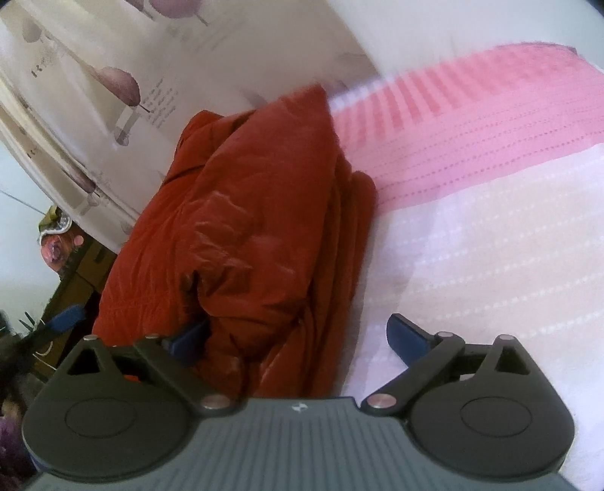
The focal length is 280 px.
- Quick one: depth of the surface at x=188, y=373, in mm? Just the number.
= 71
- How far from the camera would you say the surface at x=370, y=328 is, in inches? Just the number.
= 6.5
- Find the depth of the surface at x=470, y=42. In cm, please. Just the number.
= 28.0
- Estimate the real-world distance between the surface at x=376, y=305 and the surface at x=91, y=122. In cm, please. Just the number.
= 97.1
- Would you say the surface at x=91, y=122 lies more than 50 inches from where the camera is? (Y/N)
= N
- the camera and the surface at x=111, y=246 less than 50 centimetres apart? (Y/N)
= N
